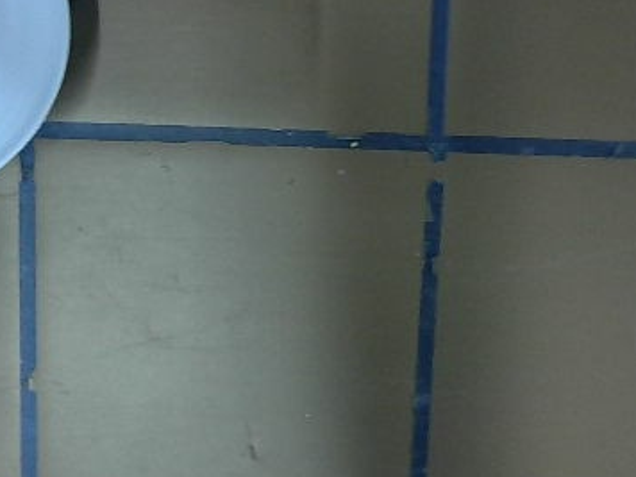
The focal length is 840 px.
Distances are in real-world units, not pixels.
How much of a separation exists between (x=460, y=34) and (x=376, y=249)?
0.14 metres

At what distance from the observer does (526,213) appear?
0.52 meters

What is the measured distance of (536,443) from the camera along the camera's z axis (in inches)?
21.68

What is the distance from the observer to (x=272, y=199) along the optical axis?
0.50 metres

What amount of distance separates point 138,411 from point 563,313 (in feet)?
0.89

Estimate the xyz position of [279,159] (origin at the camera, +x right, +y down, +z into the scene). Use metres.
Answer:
(-0.023, -0.047, 0.499)

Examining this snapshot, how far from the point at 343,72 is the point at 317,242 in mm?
103

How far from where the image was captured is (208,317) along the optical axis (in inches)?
20.37

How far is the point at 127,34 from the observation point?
47.9 cm

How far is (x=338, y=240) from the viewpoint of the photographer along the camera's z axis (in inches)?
20.17

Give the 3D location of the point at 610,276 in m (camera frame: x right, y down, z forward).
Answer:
(0.178, 0.023, 0.529)

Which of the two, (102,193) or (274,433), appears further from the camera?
(274,433)

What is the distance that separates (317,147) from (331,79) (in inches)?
1.61

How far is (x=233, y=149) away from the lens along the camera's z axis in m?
0.50

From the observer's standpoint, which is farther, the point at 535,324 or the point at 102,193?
the point at 535,324

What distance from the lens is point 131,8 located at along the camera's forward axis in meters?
0.47

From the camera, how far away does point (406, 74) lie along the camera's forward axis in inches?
19.43

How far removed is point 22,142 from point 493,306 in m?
0.30

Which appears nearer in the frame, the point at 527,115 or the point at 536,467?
the point at 527,115

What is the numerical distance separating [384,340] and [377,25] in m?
0.19

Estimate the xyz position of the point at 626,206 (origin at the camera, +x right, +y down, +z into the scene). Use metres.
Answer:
(0.185, -0.020, 0.519)
